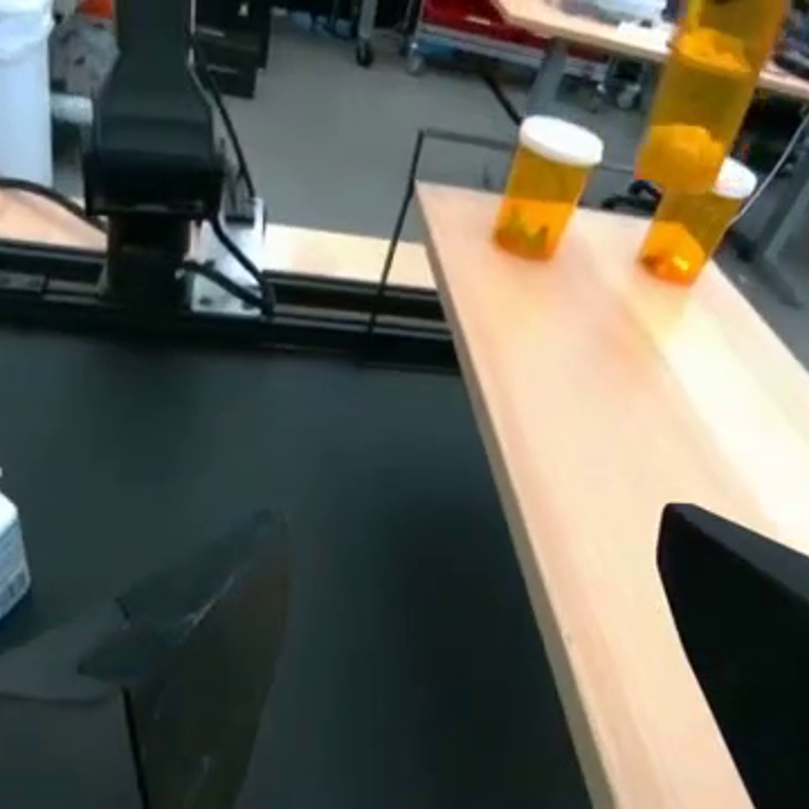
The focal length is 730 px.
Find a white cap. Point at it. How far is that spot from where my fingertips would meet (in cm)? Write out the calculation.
Where the fingertips would meet: at (474, 531), depth ≈ 10.9 cm
White cap: at (558, 138), depth ≈ 38.3 cm
Ahead = object depth - fingertip depth = 38.3 - 10.9 = 27.4 cm
Right of the fingertips ≈ 7.1 cm
Down from the fingertips ≈ -16.1 cm
Straight-line distance = √(ahead² + right² + down²) = √(27.4² + 7.1² + (-16.1)²) = 32.6 cm
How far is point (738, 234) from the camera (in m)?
3.15
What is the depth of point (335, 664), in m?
0.36
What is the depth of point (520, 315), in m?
0.36
